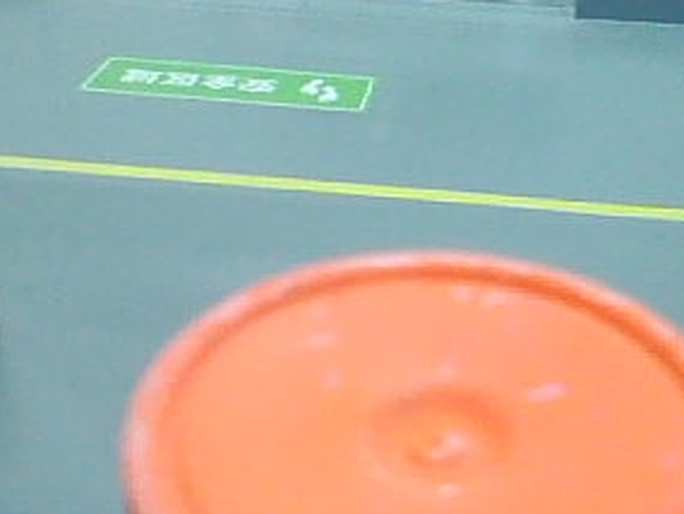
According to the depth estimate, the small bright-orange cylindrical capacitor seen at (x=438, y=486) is 0.3 ft from the camera.
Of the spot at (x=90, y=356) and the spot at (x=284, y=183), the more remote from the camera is the spot at (x=284, y=183).
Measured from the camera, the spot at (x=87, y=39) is 12.0 ft away.
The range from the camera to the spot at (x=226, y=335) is 0.3 ft.
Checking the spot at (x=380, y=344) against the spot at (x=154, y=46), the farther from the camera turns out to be the spot at (x=154, y=46).
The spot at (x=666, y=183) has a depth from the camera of 9.1 ft.
